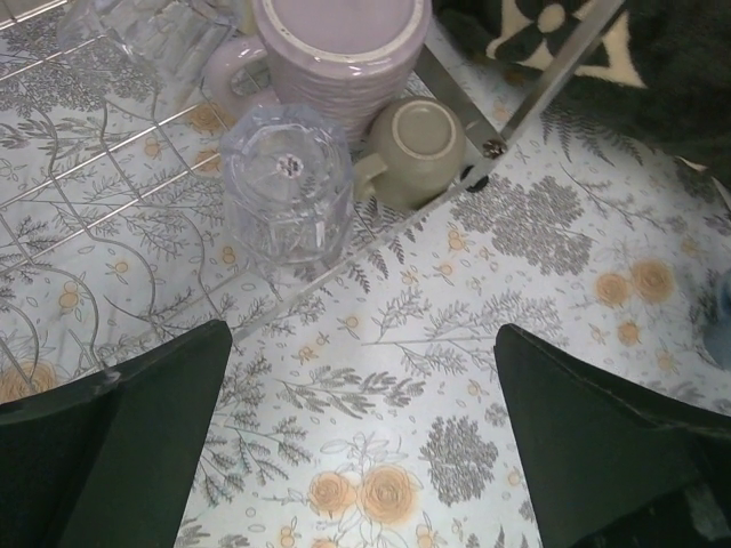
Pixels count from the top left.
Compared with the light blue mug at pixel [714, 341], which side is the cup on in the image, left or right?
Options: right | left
left
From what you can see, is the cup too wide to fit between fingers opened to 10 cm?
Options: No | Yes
No
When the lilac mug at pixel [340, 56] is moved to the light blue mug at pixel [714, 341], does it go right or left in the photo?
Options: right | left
right
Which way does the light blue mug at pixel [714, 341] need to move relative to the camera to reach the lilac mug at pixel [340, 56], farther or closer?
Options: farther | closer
closer
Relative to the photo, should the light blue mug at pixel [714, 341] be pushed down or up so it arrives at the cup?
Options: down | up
up
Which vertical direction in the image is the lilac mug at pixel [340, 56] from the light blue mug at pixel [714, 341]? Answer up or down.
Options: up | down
up
